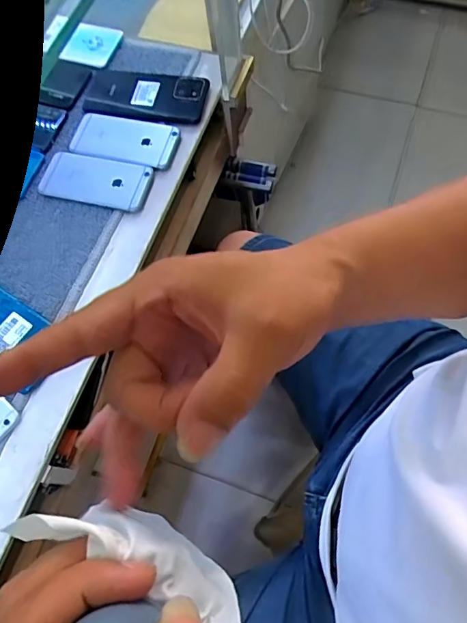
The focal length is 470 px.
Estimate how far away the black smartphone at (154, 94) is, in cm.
62.9
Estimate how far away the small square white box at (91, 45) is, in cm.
66.4
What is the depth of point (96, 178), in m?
0.58
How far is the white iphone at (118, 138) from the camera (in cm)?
60.6
